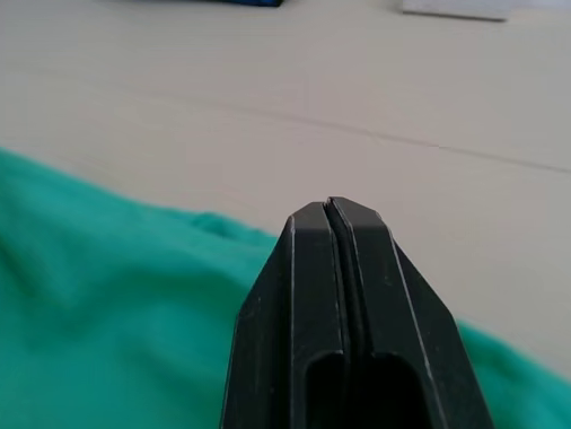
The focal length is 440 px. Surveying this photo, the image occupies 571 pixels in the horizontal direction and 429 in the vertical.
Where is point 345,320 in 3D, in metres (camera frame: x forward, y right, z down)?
(0.062, 0.008, 0.015)

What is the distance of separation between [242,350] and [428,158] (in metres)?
0.217

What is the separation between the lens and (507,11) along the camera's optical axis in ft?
1.571

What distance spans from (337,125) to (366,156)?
4.3 centimetres

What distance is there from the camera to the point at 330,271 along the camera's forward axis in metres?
0.068

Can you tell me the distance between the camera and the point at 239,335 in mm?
62

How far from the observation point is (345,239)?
7.4 cm

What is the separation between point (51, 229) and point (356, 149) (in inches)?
6.54

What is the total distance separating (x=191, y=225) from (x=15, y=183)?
88 millimetres

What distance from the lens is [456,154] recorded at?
0.254 metres

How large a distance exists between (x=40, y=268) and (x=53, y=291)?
1.2 cm

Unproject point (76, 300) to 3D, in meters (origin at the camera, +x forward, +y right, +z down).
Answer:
(0.166, -0.077, 0.032)

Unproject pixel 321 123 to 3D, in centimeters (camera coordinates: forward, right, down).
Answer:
(29.1, 2.4, -6.0)

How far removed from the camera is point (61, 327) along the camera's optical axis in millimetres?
164

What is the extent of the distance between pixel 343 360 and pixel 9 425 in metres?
0.143

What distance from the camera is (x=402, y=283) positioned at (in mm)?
66

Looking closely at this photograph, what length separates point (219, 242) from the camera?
187 mm

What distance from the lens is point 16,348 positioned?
0.164 meters
